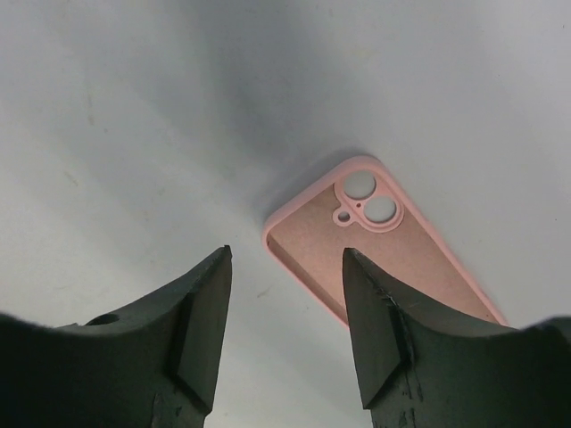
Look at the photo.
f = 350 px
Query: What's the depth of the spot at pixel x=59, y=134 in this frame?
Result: about 17.9 cm
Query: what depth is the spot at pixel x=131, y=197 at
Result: about 19.3 cm
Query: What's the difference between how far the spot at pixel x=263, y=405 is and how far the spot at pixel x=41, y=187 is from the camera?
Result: about 8.0 cm
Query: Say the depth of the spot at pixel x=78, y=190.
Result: about 19.5 cm
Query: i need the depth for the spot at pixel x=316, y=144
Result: about 16.7 cm
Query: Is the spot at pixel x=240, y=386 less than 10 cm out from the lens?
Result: no
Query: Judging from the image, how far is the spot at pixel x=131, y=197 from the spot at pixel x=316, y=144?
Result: about 10.7 cm
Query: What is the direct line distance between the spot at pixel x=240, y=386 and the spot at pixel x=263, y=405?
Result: about 2.8 cm
